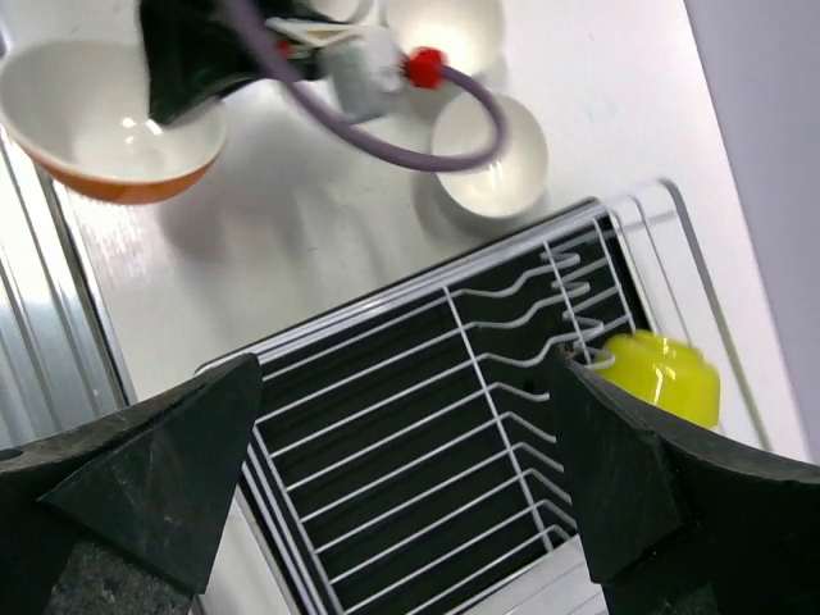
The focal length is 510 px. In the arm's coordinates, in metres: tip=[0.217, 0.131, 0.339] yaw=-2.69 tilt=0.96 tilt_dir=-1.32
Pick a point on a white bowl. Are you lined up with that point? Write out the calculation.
White bowl: pixel (465, 28)
Spot straight below the gripper: (325, 345)
Gap right in the picture ≈ 0.130 m
Gap up in the picture ≈ 0.304 m
Picture right, in the arm's axes = (cos(yaw), sin(yaw)) = (cos(-2.69), sin(-2.69)) = (-0.900, -0.436)
Picture up, in the arm's axes = (-sin(yaw), cos(yaw)) = (0.436, -0.900)
Move = gap right · picture right + gap up · picture up = 0.130 · (-0.900, -0.436) + 0.304 · (0.436, -0.900) = (0.016, -0.330) m
New position = tip + move = (0.217, 0.131) + (0.016, -0.330) = (0.233, -0.199) m
Distance to move = √(0.016² + (-0.330)²) = 0.330 m
Lined up (within 0.02 m)? 0.330 ≥ 0.02, so no
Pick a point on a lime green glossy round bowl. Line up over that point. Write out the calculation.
Lime green glossy round bowl: pixel (656, 368)
Spot straight below the gripper: (325, 345)
Gap right in the picture ≈ 0.253 m
Gap up in the picture ≈ -0.016 m
Picture right, in the arm's axes = (cos(yaw), sin(yaw)) = (cos(-2.69), sin(-2.69)) = (-0.900, -0.436)
Picture up, in the arm's axes = (-sin(yaw), cos(yaw)) = (0.436, -0.900)
Move = gap right · picture right + gap up · picture up = 0.253 · (-0.900, -0.436) + (-0.016) · (0.436, -0.900) = (-0.235, -0.096) m
New position = tip + move = (0.217, 0.131) + (-0.235, -0.096) = (-0.018, 0.035) m
Distance to move = √((-0.235)² + (-0.096)²) = 0.254 m
Lined up before the move (within 0.02 m)? 0.254 ≥ 0.02, so no
